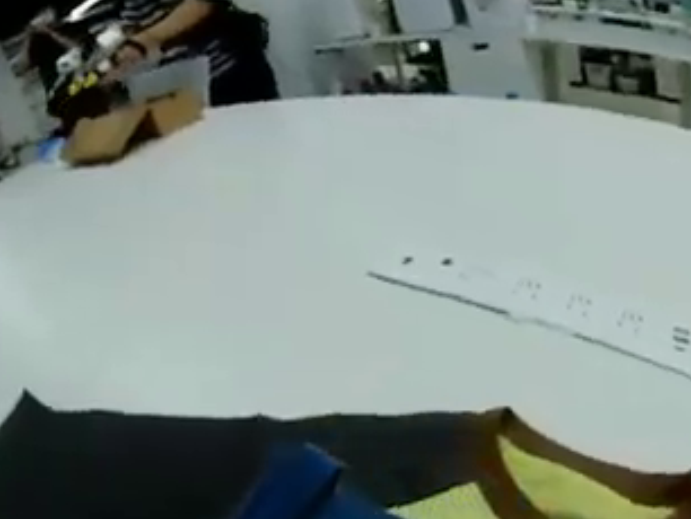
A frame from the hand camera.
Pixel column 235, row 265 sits 44.9 cm from the camera.
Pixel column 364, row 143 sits 70.5 cm from the camera.
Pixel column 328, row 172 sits 61.9 cm from the camera.
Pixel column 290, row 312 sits 36.9 cm from the camera.
